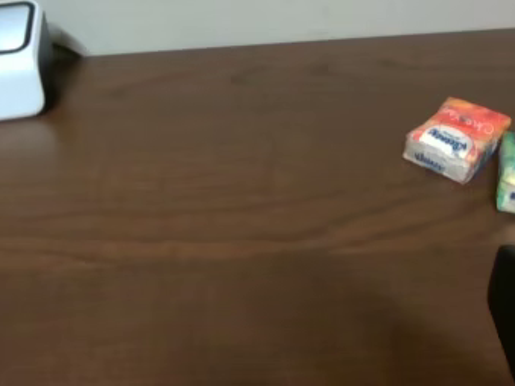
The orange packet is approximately 51 mm in width.
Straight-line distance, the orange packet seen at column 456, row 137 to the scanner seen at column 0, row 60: 395 mm.
